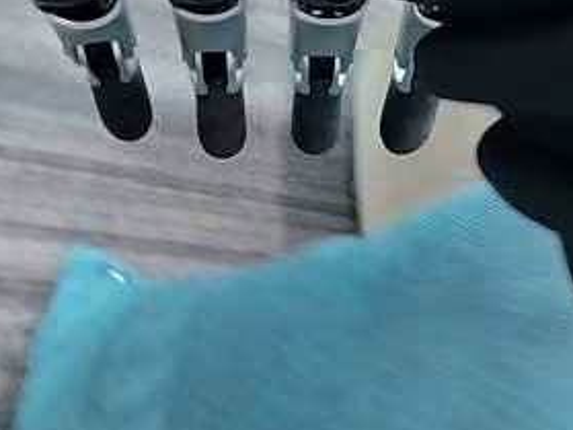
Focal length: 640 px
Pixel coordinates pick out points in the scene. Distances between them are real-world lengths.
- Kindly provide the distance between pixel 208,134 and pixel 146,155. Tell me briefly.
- Just about 364 mm.
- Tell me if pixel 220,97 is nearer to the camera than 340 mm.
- Yes.
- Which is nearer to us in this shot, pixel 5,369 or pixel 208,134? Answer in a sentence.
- Pretty sure it's pixel 208,134.
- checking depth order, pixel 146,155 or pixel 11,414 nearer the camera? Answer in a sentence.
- The closer one is pixel 11,414.
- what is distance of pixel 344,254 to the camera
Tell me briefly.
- Estimated at 216 mm.
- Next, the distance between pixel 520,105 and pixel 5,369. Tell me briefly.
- 446 mm
